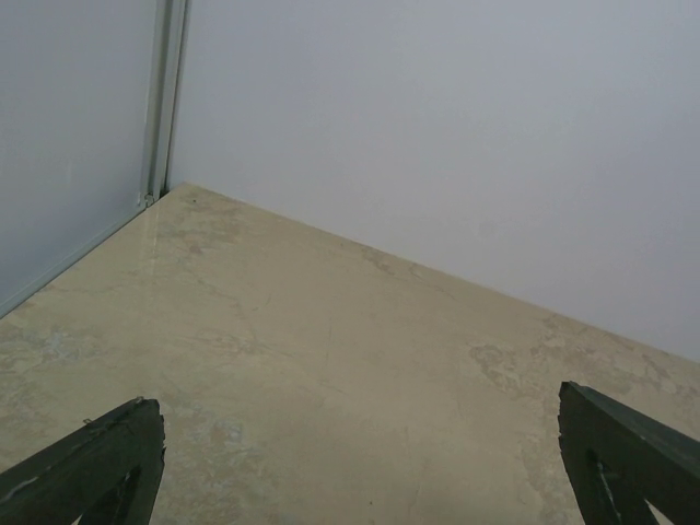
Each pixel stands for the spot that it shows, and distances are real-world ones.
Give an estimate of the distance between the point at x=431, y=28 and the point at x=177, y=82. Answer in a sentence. Between the point at x=431, y=28 and the point at x=177, y=82, the distance is 13.3 inches.
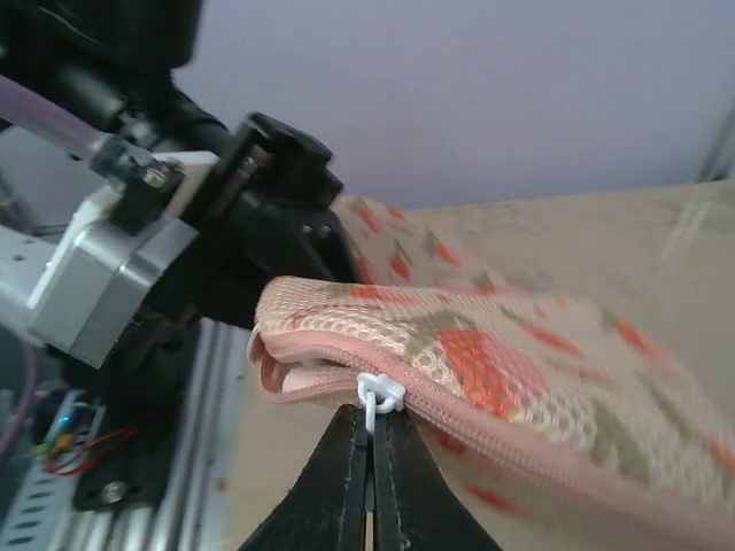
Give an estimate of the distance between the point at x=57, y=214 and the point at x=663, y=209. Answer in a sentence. Between the point at x=57, y=214 and the point at x=663, y=209, the distance is 33.0 inches.
